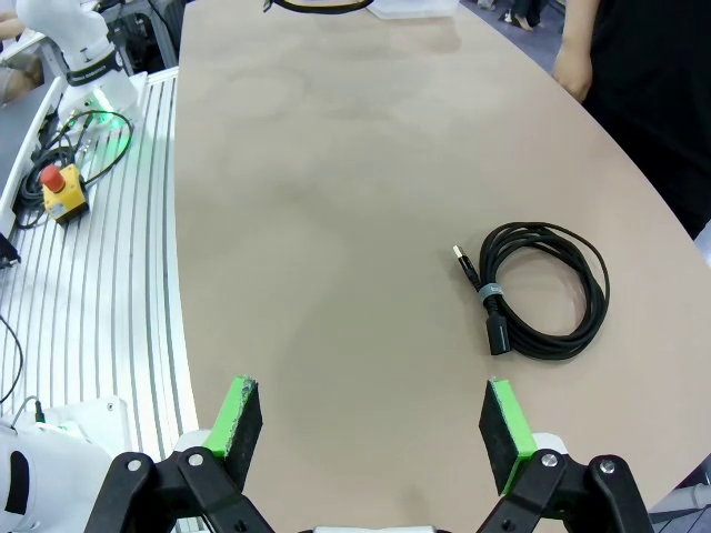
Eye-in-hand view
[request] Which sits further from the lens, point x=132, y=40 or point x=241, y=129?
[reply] Point x=132, y=40 is farther.
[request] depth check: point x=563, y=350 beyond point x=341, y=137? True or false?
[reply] False
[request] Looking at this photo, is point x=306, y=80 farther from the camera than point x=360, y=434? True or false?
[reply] True
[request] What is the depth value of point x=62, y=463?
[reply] Estimated at 0.294m.
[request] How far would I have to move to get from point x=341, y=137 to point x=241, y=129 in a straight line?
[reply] I get 0.132m.
